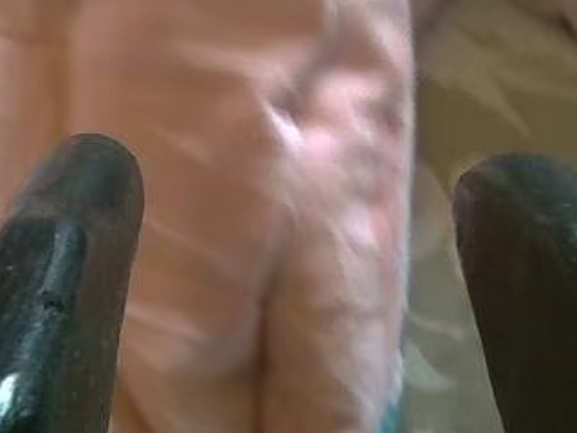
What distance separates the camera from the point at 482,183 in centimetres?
9.8

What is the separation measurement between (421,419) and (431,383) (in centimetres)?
1.1

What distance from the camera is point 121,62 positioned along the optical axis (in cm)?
16.9

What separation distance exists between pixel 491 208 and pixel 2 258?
2.31 inches

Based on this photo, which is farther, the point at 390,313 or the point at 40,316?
the point at 390,313

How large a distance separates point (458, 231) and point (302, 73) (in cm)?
6.3

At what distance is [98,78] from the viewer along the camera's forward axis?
0.571 ft

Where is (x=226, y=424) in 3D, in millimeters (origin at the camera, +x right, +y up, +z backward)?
(-15, -47, -170)

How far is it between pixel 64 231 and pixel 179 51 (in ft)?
0.324

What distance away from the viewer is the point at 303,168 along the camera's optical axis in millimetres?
158

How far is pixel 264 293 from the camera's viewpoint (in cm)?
16.1

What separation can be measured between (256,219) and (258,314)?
0.021 meters

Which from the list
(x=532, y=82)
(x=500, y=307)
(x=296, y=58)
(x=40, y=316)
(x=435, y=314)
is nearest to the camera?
(x=40, y=316)

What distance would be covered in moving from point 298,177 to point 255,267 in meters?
0.022

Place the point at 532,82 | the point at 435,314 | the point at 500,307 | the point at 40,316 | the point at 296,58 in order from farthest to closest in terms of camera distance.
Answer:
the point at 532,82
the point at 435,314
the point at 296,58
the point at 500,307
the point at 40,316

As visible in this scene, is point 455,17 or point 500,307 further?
point 455,17

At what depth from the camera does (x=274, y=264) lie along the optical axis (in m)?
0.159

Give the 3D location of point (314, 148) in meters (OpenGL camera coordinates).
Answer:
(0.005, 0.015, -0.160)

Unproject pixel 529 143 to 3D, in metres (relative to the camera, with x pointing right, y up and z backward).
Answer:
(0.082, 0.025, -0.253)

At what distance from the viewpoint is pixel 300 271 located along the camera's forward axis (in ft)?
0.526

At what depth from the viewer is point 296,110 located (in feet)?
0.518

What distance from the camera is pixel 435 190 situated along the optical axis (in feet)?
0.795

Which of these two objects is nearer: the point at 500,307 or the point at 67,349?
the point at 67,349
